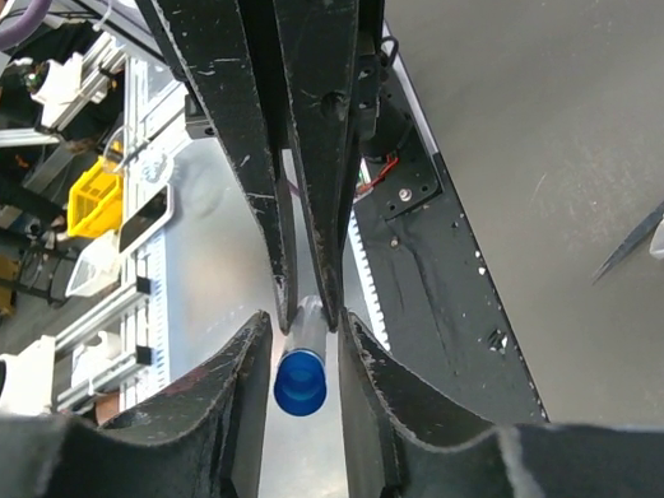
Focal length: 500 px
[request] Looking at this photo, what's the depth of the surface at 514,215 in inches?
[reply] 18.1 inches
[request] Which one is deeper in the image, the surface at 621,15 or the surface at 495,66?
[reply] the surface at 495,66
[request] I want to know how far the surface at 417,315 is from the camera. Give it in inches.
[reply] 19.1 inches
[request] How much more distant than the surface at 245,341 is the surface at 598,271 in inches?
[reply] 11.2 inches
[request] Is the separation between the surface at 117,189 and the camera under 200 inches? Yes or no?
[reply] yes
